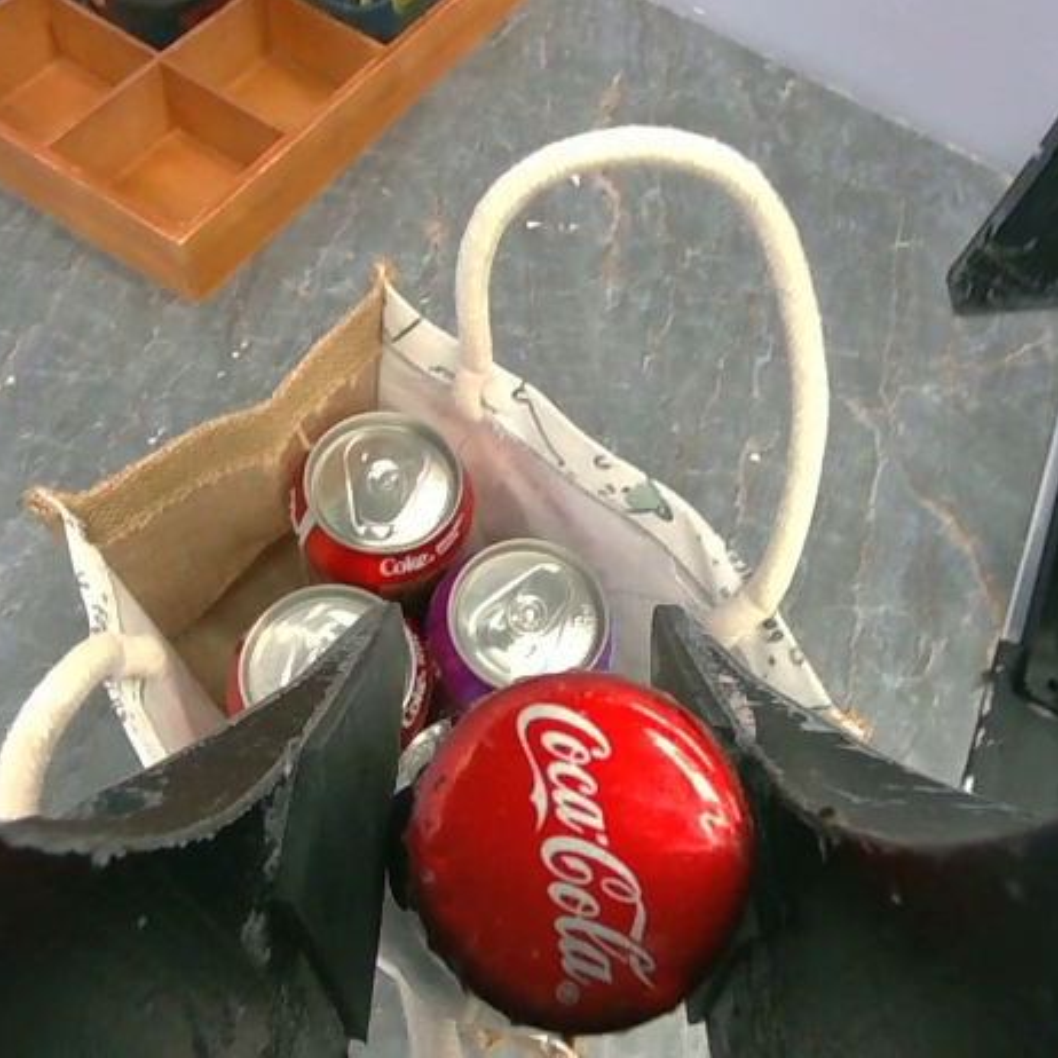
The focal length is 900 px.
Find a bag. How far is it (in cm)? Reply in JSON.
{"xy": [179, 543], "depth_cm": 29.9}
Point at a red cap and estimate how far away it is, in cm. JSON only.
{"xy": [582, 823], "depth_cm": 8.3}
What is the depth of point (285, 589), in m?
0.39
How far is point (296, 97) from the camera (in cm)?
51.6
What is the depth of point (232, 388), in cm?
44.0
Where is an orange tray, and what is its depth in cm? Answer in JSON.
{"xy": [175, 154], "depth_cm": 48.9}
